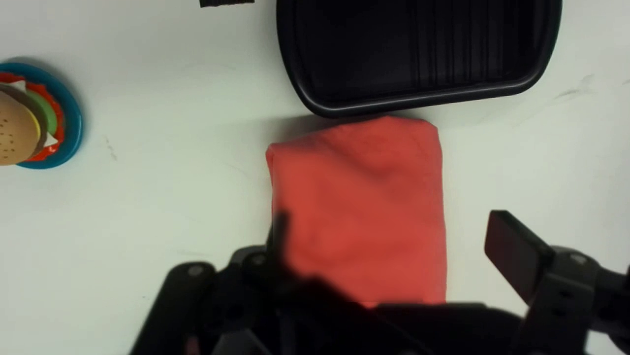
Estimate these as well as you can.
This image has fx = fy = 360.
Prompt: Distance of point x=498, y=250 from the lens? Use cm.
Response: Approximately 14.8 cm.

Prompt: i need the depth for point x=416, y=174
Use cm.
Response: I'd say 33.7 cm.

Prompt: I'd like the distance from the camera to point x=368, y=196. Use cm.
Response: The camera is 32.9 cm from point x=368, y=196.

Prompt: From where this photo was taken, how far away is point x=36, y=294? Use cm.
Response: That's 39.5 cm.

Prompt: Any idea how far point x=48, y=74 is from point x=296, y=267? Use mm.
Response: roughly 289 mm

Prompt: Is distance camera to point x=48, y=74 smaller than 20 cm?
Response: No

